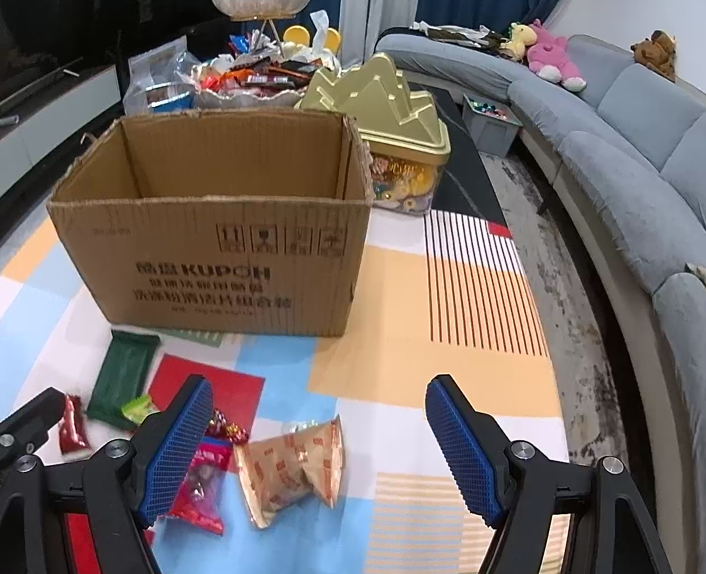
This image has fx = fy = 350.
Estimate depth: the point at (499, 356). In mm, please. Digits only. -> 323
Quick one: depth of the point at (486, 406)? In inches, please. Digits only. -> 11.2
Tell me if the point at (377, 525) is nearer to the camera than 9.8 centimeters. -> no
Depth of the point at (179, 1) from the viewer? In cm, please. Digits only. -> 125.3
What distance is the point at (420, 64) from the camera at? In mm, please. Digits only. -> 1537
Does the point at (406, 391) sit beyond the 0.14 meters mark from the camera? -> yes
